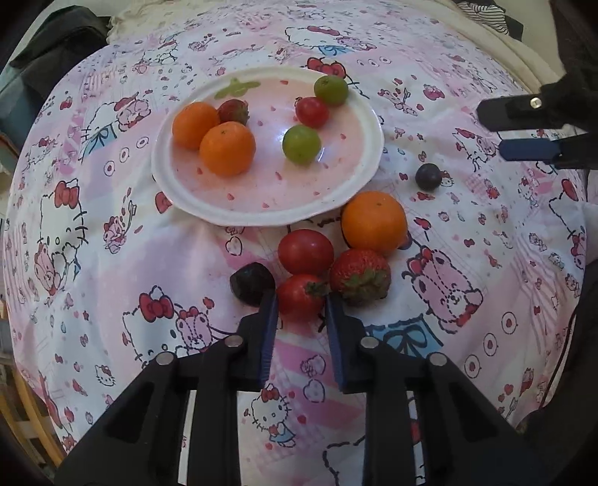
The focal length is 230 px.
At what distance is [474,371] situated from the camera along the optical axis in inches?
4.01

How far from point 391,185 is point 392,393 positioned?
159mm

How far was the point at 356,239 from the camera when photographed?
134mm

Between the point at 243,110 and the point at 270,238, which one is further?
the point at 243,110

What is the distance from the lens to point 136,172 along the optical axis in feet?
0.537

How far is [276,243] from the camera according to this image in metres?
0.154

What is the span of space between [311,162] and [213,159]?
80 mm

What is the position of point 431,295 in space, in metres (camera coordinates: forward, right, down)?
(0.128, 0.084, 0.036)

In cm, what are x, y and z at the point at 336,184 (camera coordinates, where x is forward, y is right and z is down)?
(16.5, 2.6, -4.1)

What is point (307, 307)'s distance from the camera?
0.115 meters

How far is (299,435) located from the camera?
0.280ft

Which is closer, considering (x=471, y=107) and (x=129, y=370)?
(x=129, y=370)

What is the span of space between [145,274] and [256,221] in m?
0.086

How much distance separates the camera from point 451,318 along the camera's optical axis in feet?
0.390

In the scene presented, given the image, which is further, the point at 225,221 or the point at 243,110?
the point at 243,110

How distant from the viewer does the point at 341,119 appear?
7.74 inches

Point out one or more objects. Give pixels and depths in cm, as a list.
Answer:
- dark grape (252,284): 12.6 cm
- strawberry (233,111): 17.6 cm
- white plate (262,213): 14.4 cm
- cherry tomato (299,295): 11.4 cm

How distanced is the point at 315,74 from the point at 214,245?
20.3 cm
